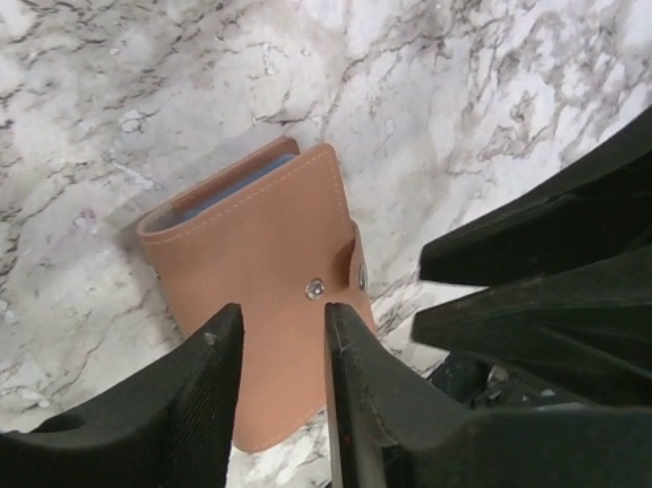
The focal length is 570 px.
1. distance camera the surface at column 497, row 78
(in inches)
12.9 in
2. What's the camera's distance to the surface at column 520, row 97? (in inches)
14.0 in
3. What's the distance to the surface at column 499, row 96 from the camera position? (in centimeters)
33.5 cm
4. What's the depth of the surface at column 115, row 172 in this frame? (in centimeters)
17.6 cm
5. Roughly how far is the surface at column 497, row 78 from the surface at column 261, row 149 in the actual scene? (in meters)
0.177 m
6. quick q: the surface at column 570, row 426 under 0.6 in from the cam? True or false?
false
